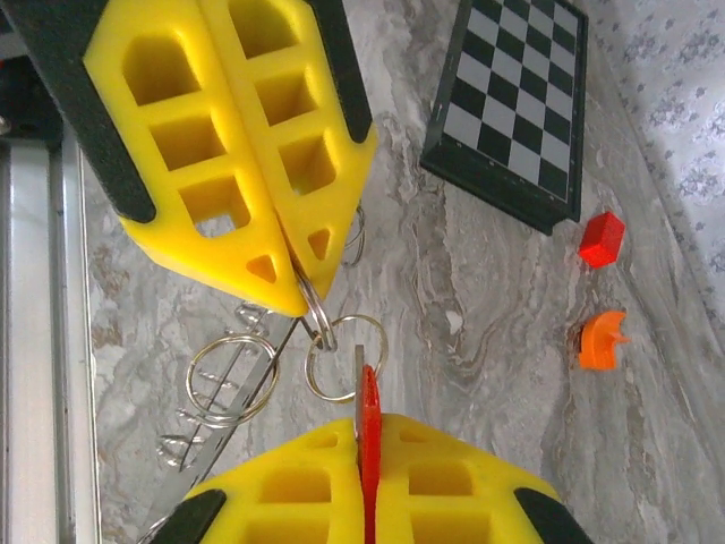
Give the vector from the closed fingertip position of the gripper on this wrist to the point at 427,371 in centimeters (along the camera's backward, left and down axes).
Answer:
(-29.0, -5.4, 5.0)

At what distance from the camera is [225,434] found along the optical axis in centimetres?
30.1

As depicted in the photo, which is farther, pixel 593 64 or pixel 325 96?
pixel 593 64

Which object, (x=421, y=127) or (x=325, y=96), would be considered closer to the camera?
(x=325, y=96)

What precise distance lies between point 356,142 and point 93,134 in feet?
0.148

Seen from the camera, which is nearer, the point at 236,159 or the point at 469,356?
the point at 236,159

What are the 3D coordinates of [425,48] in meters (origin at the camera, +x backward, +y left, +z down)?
(-0.518, -0.072, -0.264)

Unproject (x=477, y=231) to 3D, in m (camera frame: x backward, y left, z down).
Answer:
(-0.460, -0.118, -0.042)

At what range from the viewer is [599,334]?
46.5cm

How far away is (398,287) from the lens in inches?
15.66

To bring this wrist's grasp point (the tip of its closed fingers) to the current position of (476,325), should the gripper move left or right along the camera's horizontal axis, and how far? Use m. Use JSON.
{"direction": "right", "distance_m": 0.106}

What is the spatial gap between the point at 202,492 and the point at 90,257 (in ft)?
0.962

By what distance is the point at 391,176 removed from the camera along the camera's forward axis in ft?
1.427

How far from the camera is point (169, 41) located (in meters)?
0.071

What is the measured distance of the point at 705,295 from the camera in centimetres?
61.4

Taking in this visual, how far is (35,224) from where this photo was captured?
295mm

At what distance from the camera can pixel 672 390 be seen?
50.9 cm

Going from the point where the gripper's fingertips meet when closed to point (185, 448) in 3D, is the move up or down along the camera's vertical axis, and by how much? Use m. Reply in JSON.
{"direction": "down", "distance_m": 0.080}

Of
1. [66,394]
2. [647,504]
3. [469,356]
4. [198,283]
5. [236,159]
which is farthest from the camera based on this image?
[647,504]

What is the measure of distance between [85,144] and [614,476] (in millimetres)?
516

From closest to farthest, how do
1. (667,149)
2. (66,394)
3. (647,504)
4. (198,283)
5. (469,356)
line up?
(66,394) < (198,283) < (469,356) < (647,504) < (667,149)

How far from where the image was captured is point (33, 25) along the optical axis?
63 millimetres

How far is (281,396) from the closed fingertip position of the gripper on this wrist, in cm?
24.8

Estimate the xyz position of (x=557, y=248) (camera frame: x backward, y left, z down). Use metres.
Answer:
(-0.503, -0.221, -0.027)

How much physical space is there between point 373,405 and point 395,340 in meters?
0.313

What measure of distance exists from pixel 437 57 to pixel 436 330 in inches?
13.03

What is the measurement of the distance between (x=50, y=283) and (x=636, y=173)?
696 mm
